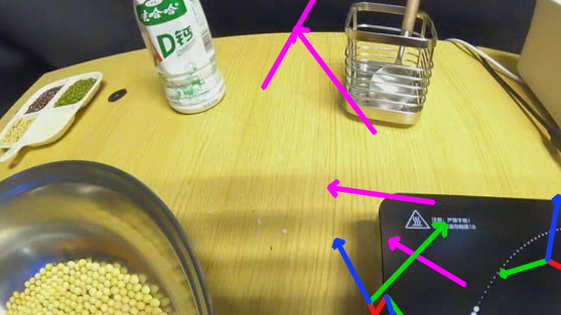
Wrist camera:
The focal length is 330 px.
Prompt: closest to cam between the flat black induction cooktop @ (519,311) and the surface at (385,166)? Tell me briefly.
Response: That's the flat black induction cooktop @ (519,311).

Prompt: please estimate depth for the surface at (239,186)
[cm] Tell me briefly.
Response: Looks like 26.8 cm.

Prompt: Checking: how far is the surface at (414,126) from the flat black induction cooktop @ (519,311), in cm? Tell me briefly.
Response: 22.3 cm

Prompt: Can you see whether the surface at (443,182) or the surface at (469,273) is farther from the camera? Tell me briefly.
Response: Farther: the surface at (443,182)

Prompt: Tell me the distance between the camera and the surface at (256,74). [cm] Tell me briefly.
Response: I'd say 40.3 cm.

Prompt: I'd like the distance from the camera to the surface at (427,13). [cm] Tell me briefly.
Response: It's about 53.3 cm away.

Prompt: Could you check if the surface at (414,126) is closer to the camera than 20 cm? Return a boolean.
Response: false

